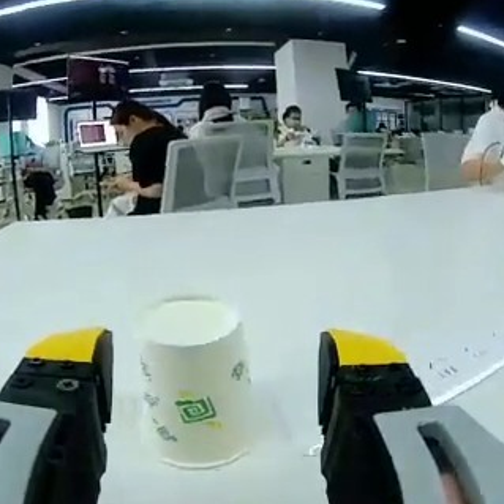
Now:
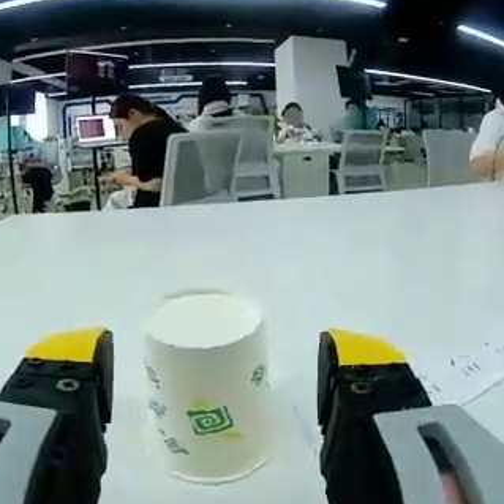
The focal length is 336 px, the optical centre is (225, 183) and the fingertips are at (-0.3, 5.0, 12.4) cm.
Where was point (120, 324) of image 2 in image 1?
[118, 325]
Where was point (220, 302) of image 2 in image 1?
[204, 307]
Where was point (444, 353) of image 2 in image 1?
[425, 356]
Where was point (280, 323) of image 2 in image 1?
[274, 325]
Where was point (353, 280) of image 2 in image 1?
[345, 285]
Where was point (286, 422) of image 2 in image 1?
[265, 415]
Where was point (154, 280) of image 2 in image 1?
[153, 284]
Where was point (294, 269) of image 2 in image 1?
[290, 275]
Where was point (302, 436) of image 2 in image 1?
[280, 429]
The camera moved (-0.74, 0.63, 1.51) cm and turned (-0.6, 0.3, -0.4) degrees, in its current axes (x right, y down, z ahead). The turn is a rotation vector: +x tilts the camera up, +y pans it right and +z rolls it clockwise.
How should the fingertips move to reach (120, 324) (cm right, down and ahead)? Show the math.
Same point in image 1: (118, 325)
Lens distortion: too large to triangulate
Depth ≈ 25.5 cm
Right of the camera ≈ -8.8 cm
Down from the camera ≈ 11.9 cm
From the fingertips = (right, down, depth) − fingertips = (-8.8, 11.9, 25.5) − (-0.3, 5.0, 12.4) = (-8.5, 6.9, 13.1) cm
Between the fingers? no
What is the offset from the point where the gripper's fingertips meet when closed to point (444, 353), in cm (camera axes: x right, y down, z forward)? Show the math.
Same point in image 1: (425, 356)
Lens distortion: too large to triangulate
Depth ≈ 18.2 cm
Right of the camera ≈ 16.0 cm
Down from the camera ≈ 12.4 cm
From the fingertips = (right, down, depth) − fingertips = (16.0, 12.4, 18.2) − (-0.3, 5.0, 12.4) = (16.3, 7.4, 5.8) cm
Between the fingers? no
